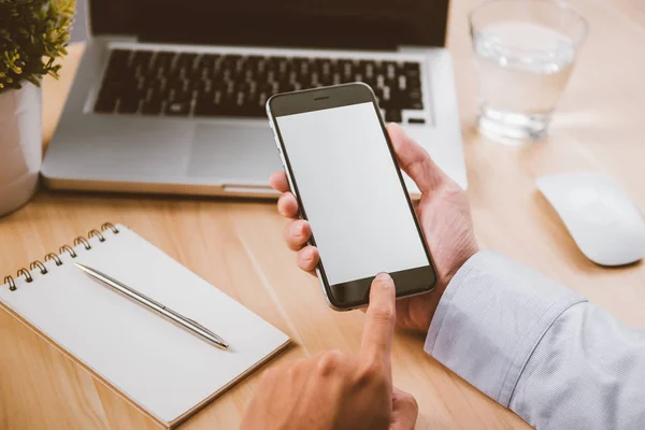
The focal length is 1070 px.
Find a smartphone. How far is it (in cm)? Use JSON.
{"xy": [350, 192], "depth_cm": 69.7}
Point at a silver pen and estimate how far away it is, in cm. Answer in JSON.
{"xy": [157, 307], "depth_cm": 66.6}
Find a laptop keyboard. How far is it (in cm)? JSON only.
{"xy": [243, 82], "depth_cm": 84.8}
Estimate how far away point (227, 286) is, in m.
0.705
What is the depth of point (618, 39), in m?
0.982
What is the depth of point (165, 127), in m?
0.811
